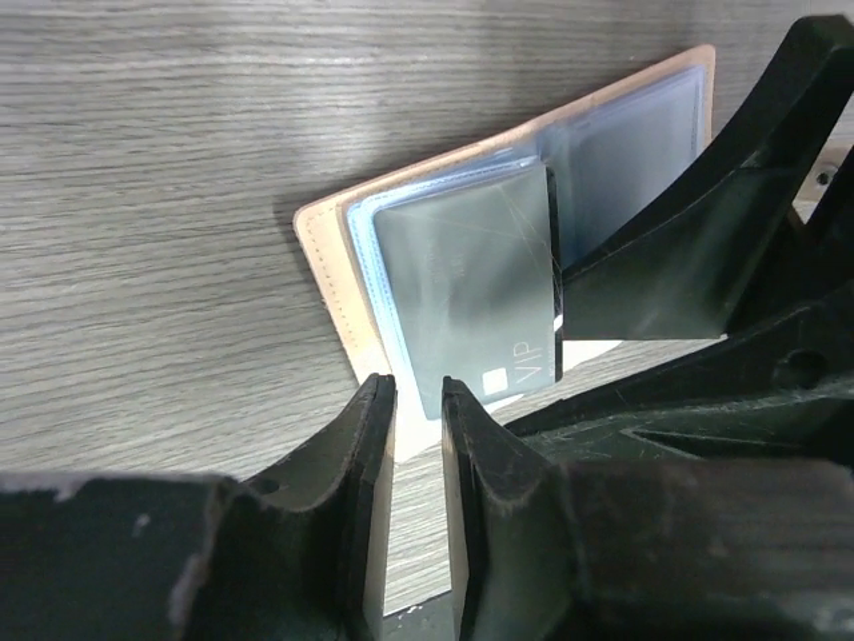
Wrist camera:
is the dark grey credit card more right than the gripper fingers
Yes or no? yes
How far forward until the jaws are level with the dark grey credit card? 0.03 m
